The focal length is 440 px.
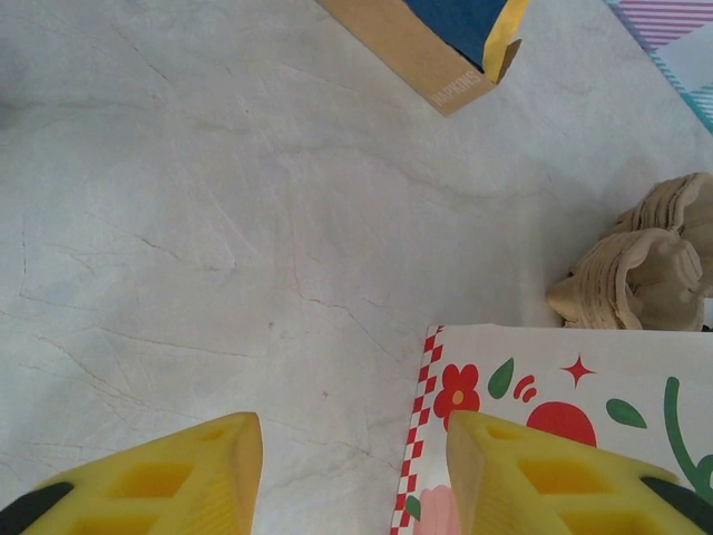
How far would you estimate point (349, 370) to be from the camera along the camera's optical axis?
305 mm

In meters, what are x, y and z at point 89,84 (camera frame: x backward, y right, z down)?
(-0.244, -0.147, -0.104)

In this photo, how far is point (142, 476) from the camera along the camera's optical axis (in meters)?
0.070

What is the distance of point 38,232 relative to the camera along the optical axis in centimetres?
22.6

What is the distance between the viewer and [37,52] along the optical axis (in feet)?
0.766

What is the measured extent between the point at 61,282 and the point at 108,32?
0.480 feet

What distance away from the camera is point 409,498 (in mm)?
301

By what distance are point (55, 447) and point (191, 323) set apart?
90 millimetres

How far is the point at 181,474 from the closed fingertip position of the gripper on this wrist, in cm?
3.6

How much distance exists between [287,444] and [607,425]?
18.2 cm

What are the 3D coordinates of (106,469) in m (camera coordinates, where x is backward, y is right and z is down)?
(-0.066, -0.037, 0.031)

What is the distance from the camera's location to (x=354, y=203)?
1.048ft

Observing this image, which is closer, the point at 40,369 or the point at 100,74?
the point at 40,369

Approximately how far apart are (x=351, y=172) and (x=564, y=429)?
211mm

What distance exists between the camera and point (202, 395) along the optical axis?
0.257 metres

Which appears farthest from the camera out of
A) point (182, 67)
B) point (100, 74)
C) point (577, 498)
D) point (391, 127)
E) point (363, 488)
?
point (391, 127)

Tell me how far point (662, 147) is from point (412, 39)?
412 millimetres

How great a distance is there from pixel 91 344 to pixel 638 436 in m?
0.269

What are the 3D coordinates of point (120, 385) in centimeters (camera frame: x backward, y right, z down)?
(-23.8, -12.6, 6.4)

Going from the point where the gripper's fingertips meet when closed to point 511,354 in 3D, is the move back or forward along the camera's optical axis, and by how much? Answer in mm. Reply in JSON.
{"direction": "forward", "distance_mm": 167}

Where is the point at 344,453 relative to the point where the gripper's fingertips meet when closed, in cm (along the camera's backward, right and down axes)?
(-20.4, -0.5, 9.0)

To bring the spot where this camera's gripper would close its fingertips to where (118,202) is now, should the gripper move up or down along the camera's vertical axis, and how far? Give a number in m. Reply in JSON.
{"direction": "up", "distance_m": 0.073}

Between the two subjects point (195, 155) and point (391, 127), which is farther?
point (391, 127)

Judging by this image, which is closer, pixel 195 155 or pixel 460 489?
pixel 460 489

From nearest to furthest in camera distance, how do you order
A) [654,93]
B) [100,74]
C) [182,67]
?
[100,74], [182,67], [654,93]

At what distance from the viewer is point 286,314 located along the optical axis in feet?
0.941

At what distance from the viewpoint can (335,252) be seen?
0.309 metres
